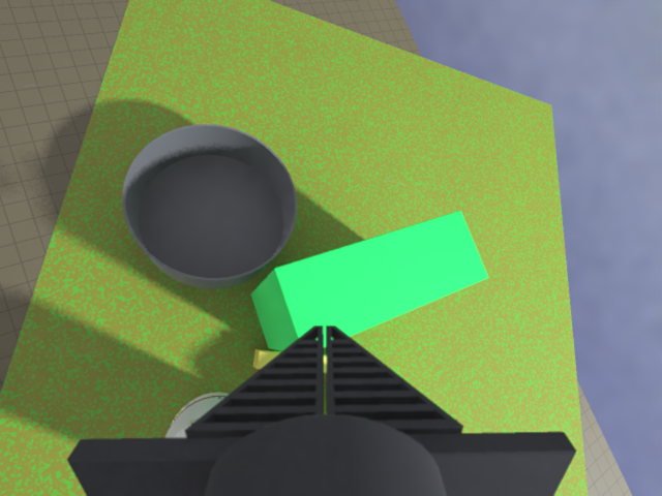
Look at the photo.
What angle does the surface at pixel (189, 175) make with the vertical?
90°.
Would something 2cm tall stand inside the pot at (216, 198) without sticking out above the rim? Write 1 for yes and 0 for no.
1
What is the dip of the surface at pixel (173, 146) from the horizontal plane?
90°.
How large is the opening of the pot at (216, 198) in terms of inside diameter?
10cm.
